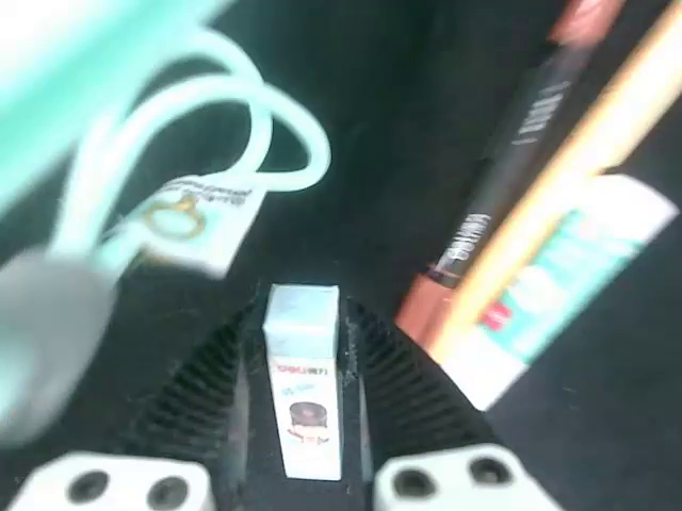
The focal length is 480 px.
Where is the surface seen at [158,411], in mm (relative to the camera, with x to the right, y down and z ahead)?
(-32, 30, 89)

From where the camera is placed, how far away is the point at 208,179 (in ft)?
0.511

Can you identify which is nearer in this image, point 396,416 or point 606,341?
point 396,416

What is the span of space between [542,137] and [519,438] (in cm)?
11.2

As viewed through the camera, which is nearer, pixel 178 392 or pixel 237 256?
pixel 178 392

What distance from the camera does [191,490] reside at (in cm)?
7.2

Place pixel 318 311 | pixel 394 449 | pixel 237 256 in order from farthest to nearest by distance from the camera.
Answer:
pixel 237 256 > pixel 318 311 > pixel 394 449

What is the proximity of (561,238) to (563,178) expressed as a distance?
19 mm

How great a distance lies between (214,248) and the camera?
0.162m

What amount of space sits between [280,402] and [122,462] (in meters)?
0.064

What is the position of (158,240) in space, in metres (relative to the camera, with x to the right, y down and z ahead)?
(-0.058, -0.003, 0.160)

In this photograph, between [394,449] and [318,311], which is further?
[318,311]

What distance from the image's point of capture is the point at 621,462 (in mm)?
189

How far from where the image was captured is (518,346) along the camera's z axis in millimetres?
161

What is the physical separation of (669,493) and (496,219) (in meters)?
0.144

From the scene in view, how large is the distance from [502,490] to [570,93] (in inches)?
4.90

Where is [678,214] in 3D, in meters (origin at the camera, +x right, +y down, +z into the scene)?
(0.115, -0.012, 0.163)

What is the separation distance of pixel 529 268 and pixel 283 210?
8.1 cm

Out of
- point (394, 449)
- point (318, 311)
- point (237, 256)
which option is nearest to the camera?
point (394, 449)

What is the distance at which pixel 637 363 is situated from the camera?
0.584 ft

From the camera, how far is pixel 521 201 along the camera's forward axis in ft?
0.497

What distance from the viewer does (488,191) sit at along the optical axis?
0.511 feet

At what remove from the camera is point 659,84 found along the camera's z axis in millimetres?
144
